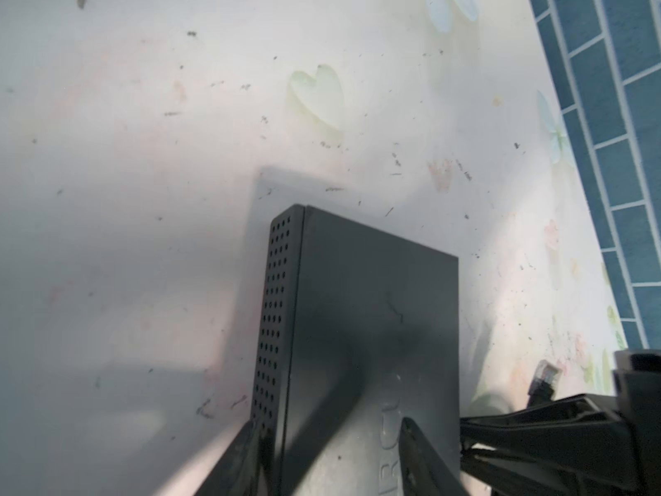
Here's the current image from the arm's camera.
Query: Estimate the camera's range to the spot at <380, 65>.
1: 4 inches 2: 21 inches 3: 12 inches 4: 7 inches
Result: 4
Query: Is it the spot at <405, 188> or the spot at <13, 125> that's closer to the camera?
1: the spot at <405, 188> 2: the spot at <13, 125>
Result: 2
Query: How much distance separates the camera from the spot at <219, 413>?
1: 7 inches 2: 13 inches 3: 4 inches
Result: 3
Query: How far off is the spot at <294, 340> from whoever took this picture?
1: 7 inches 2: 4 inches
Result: 2
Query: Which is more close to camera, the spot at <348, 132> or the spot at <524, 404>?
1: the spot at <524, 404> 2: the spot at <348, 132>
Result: 2
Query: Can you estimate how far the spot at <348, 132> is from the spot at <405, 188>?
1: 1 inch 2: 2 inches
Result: 2
